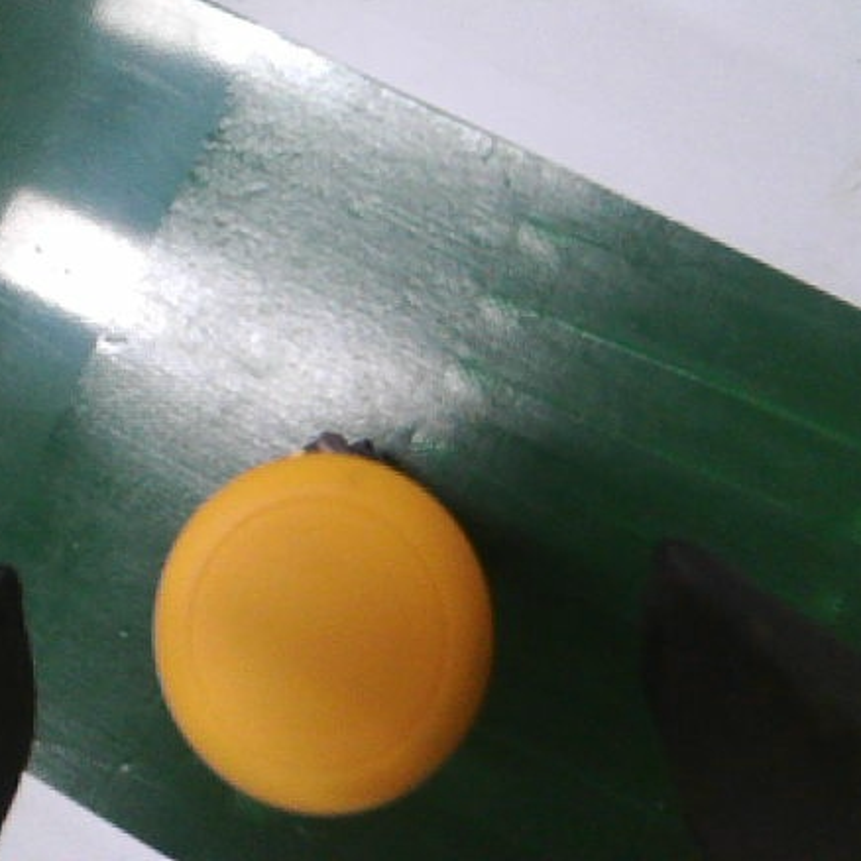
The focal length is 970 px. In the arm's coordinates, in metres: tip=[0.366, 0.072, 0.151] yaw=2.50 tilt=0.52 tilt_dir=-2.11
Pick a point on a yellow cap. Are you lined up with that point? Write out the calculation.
Yellow cap: at (325, 633)
Spot straight below the gripper: (351, 632)
Offset right in the picture ≈ -0.003 m
Offset up in the picture ≈ 0.000 m
Picture right, in the arm's axes = (cos(yaw), sin(yaw)) = (cos(2.50), sin(2.50)) = (-0.801, 0.598)
Picture up, in the arm's axes = (-sin(yaw), cos(yaw)) = (-0.598, -0.801)
Move = offset right * picture right + offset up * picture up = -0.003 * (-0.801, 0.598) + 0.000 * (-0.598, -0.801) = (0.002, -0.002) m
Target = tip + move = (0.366, 0.072) + (0.002, -0.002) = (0.368, 0.070) m
Length of the move = sqrt(0.002^2 + (-0.002)^2) = 0.003 m
Lined up (within 0.02 m)? 0.003 < 0.02, so yes
